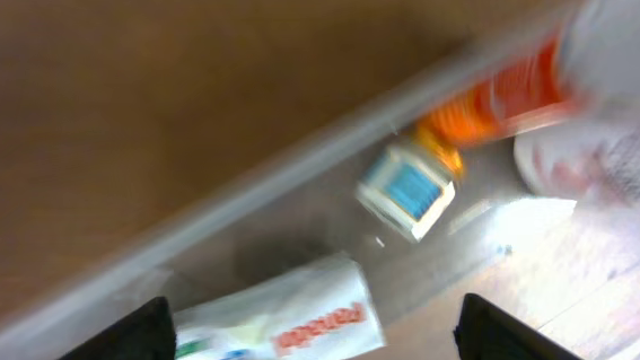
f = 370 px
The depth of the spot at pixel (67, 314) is 21.1 cm.
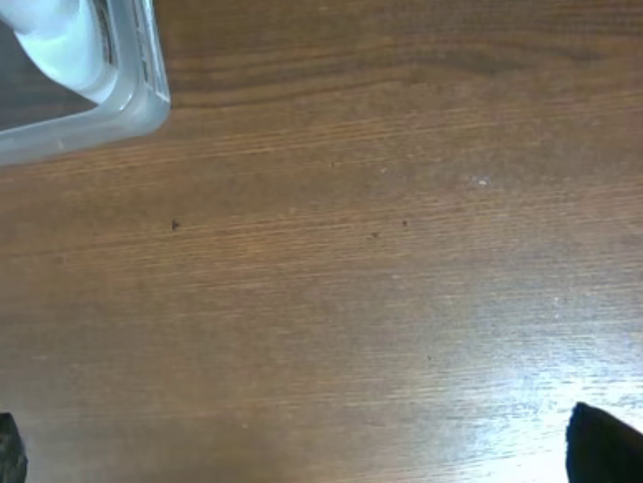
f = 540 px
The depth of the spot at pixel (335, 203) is 31.1 cm.
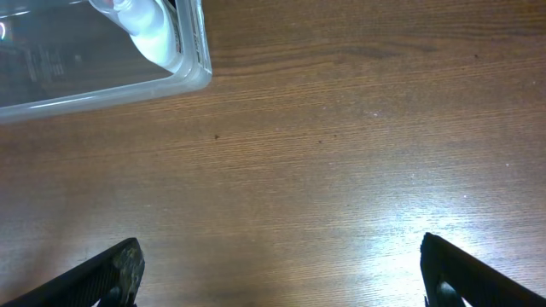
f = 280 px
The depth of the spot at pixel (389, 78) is 29.6 cm.
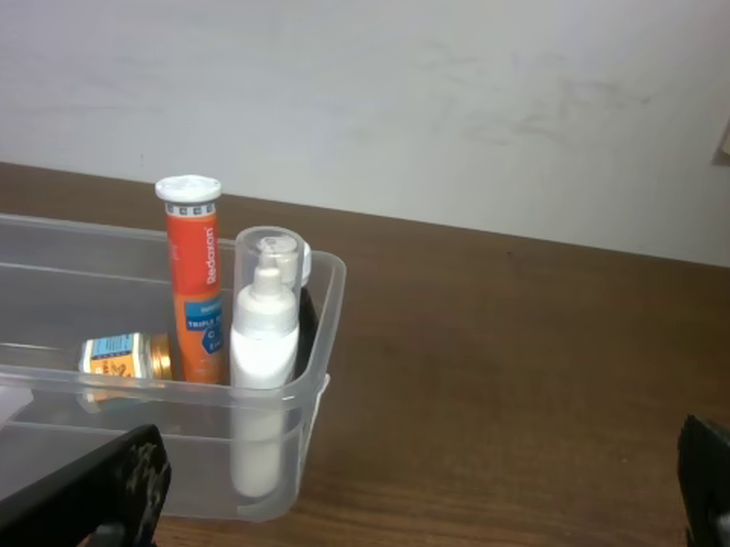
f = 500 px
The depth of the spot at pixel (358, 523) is 26.6 cm.
